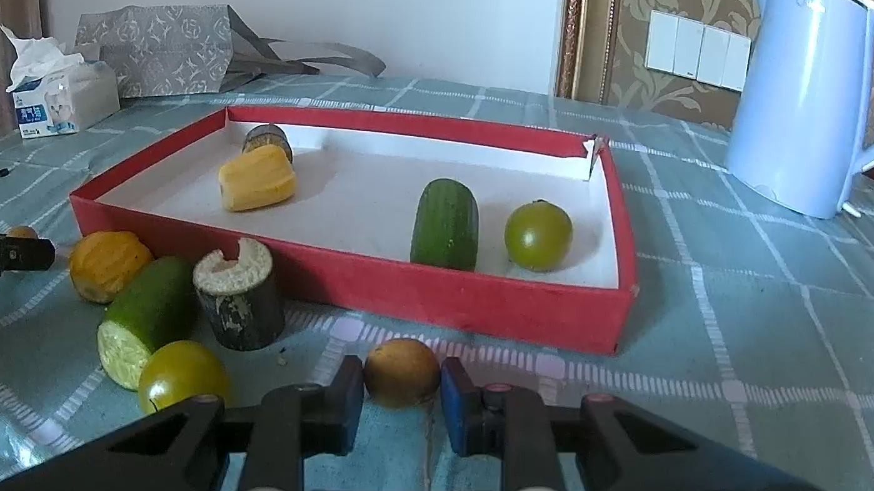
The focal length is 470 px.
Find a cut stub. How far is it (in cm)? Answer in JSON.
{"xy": [241, 295], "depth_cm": 17.3}
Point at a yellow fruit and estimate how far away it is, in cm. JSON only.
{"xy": [106, 267], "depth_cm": 20.6}
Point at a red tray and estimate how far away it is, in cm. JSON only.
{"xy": [478, 298], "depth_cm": 18.1}
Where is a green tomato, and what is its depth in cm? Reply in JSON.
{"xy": [182, 377], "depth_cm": 13.9}
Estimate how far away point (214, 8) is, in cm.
48.9
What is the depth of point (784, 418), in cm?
14.6
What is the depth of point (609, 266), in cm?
21.6
